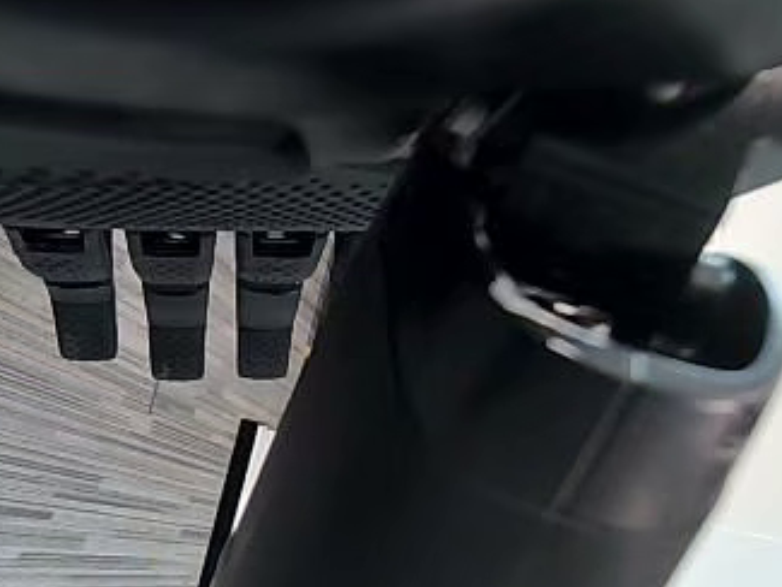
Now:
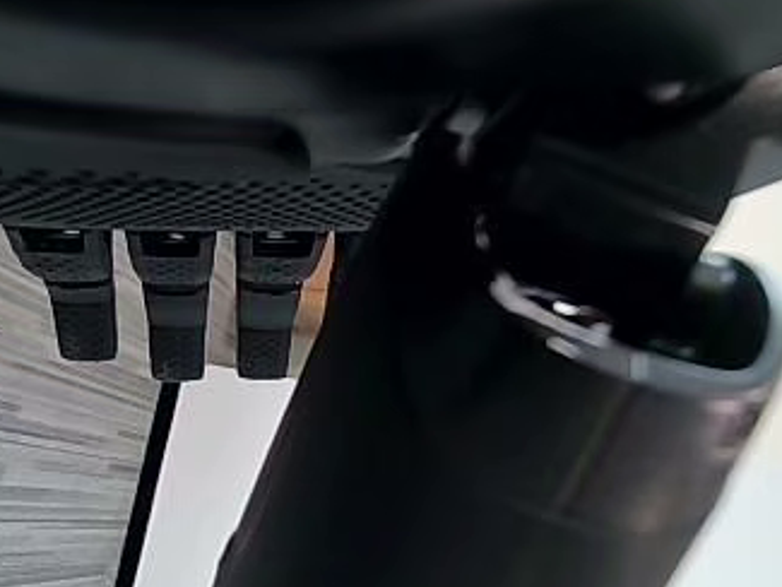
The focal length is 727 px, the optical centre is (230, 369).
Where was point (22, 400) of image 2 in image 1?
[105, 471]
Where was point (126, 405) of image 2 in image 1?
[199, 471]
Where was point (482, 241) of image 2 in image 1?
on the gripper
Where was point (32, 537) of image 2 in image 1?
out of view
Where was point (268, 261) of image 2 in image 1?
on the gripper
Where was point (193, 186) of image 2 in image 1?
on the gripper
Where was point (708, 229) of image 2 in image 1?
on the gripper
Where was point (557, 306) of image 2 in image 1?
on the gripper
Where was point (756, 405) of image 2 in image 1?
on the gripper
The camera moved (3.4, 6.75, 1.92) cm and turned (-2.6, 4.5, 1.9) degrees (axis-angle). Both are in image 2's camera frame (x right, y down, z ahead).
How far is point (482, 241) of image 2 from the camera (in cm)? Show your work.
Match in image 1: it moves with the camera, so can't triangulate
Depth: about 5.9 cm
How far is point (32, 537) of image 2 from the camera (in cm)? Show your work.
Match in image 1: out of view, so can't triangulate
Depth: about 111.0 cm
